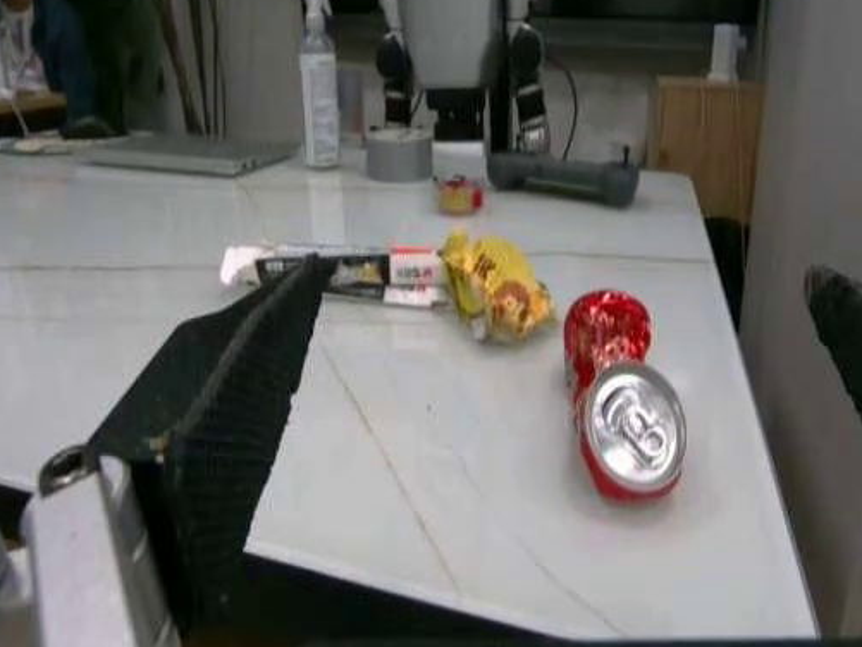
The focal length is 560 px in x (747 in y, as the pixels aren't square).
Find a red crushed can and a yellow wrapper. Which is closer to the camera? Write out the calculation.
Red crushed can: pixel (628, 410), depth ≈ 28.8 cm
Yellow wrapper: pixel (501, 298), depth ≈ 44.2 cm
Compare the depths: 28.8 < 44.2
Closer: red crushed can
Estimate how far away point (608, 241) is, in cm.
63.0
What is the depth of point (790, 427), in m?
0.99
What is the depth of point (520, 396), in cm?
36.8
